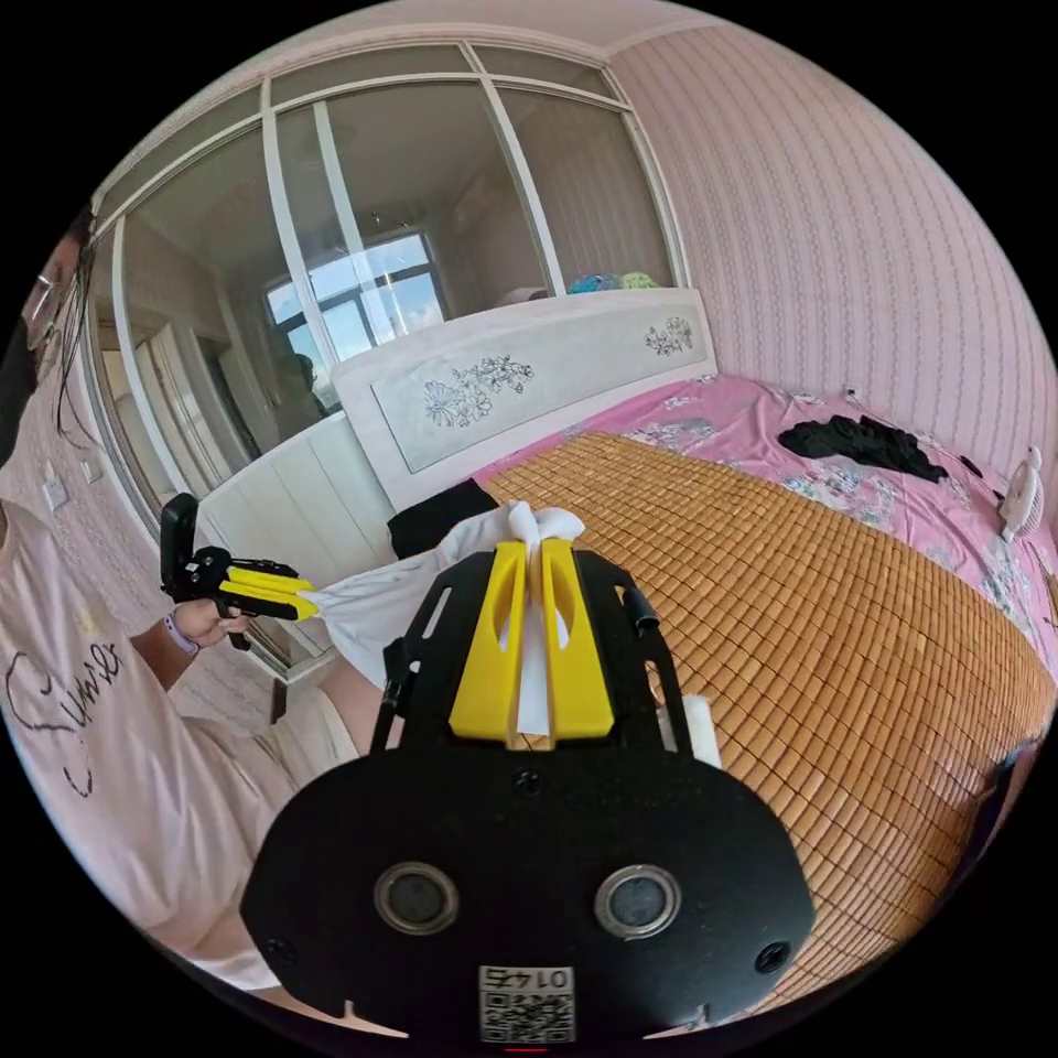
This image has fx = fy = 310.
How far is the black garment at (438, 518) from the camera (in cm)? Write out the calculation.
True span ≈ 31.7 cm
Opposite edges: (391, 542), (488, 495)
Span in pixels = √((488 − 391)² + (542 − 495)²) = 108 px
Distance = focal length × true span / span in pixels = 310 × 31.7 / 108 = 91.0 cm
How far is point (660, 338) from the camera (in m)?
1.29
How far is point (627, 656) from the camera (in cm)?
7.1
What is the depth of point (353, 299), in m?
0.77
